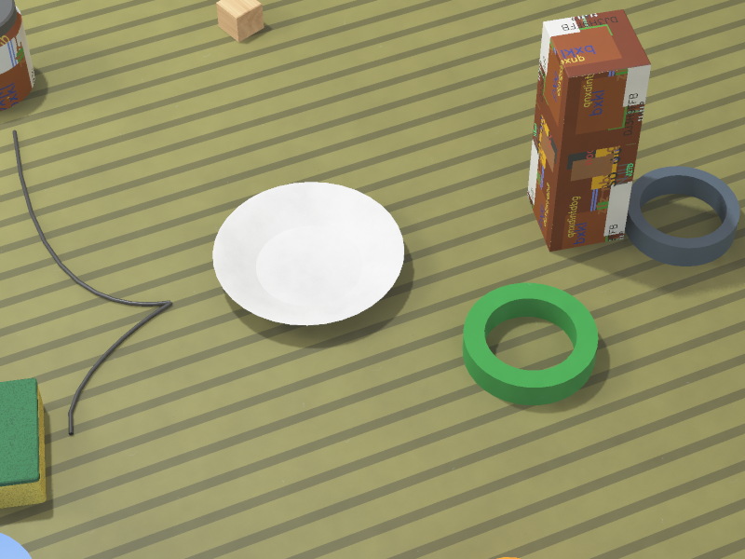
1. depth from camera for the box at (587, 128)
Answer in a sentence.
Looking through the camera, the box at (587, 128) is about 1.32 m away.
2. What's the distance from my viewpoint to the plate at (308, 253)? Answer in a sentence.
In camera coordinates, the plate at (308, 253) has a depth of 1.43 m.
3. Which is closer: pixel (322, 225), pixel (26, 490)? Answer in a sentence.
Looking at pixel (322, 225) and pixel (26, 490), the camera sits closer to pixel (26, 490).
4. Tell me which of pixel (209, 392) and pixel (521, 118) sits nearer to the lens. Answer in a sentence.
When pixel (209, 392) and pixel (521, 118) are compared by distance to the camera, the closer is pixel (209, 392).
5. From where this photo was taken, how far away is pixel (455, 210)? Tell me briefly.
In camera coordinates, pixel (455, 210) has a depth of 1.47 m.
6. does pixel (312, 282) exceed 3 m in distance from the camera
Nope.
